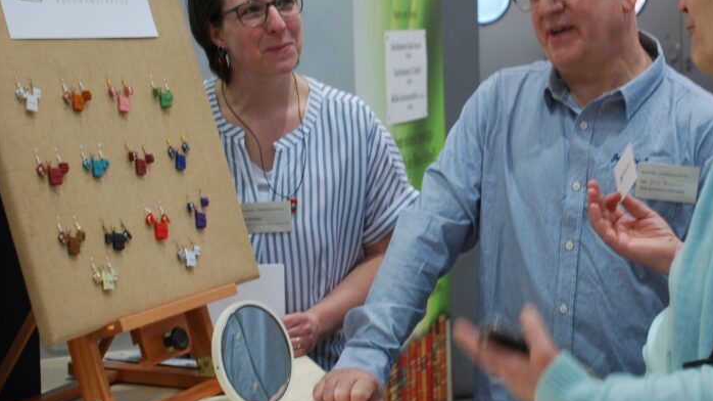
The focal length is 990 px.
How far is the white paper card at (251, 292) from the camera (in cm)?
212.9
